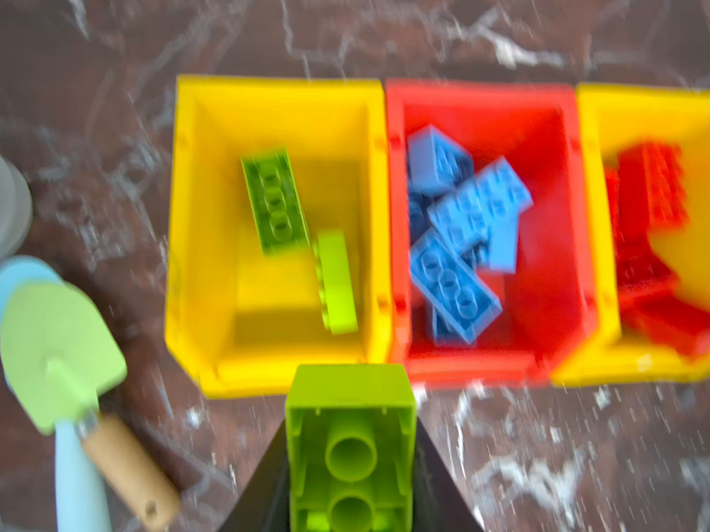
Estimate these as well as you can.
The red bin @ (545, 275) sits 20.5 centimetres from the camera.
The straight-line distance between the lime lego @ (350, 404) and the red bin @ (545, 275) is 19.1 centimetres.
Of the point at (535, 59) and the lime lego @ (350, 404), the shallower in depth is the lime lego @ (350, 404).
